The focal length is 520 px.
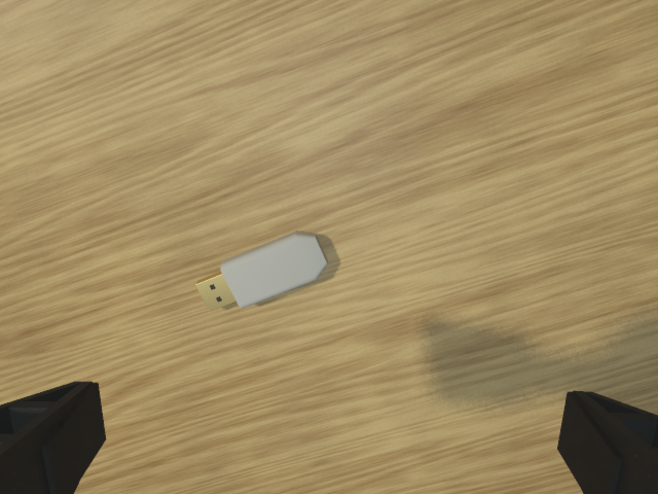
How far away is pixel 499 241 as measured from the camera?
19.0 cm

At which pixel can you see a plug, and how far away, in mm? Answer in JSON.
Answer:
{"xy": [264, 271], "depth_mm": 188}

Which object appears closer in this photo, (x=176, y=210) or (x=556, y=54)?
(x=556, y=54)

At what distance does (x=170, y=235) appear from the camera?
0.194 meters

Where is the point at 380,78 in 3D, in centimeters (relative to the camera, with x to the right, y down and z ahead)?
(1.7, -5.6, 17.5)

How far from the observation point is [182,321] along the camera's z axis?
0.204m

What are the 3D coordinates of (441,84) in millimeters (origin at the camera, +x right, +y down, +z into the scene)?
(38, -54, 175)

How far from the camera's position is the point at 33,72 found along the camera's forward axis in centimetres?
17.7

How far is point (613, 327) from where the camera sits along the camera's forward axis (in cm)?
19.9

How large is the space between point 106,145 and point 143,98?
22 millimetres

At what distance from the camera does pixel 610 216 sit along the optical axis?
186 mm

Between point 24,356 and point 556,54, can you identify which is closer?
point 556,54

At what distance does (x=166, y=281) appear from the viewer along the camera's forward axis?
19.9cm

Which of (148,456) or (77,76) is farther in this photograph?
(148,456)

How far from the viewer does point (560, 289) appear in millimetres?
195

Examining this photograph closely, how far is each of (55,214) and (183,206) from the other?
0.048 metres

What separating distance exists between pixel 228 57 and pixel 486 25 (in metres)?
0.085

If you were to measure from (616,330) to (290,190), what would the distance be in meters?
0.135
